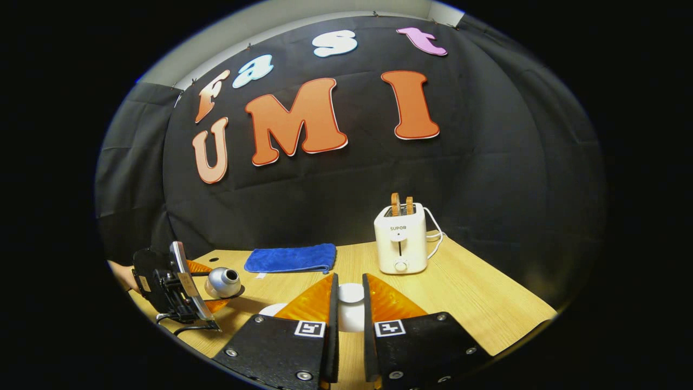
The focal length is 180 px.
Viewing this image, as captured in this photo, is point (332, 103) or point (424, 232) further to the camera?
point (332, 103)

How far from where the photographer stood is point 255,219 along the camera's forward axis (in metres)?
0.636

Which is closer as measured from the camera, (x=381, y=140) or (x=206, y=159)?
(x=381, y=140)

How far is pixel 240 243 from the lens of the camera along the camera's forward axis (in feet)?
2.234

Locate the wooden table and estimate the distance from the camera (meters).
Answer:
(476, 292), 0.219 meters

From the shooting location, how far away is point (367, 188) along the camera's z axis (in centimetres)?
57.0

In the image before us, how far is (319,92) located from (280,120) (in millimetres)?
179

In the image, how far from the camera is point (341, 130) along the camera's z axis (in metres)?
0.520

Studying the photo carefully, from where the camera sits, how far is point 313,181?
0.579 meters

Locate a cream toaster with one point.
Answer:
(400, 238)

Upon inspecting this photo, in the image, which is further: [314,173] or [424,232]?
[314,173]

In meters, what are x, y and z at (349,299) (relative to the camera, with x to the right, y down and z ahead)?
(0.001, 0.083, 0.108)

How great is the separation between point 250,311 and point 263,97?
78.9 centimetres

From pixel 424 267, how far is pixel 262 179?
61.6 centimetres

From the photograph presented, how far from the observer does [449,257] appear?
1.287ft

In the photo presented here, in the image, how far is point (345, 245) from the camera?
0.644 meters

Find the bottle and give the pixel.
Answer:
(223, 281)

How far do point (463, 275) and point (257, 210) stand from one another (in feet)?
2.369

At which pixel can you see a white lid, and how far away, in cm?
[351, 295], 11.2 cm

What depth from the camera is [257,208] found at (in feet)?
2.041

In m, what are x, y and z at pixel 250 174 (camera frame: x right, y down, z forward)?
(-0.377, -0.112, 0.588)

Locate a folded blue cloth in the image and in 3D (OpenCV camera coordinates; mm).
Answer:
(291,258), at (-197, 233, 546)
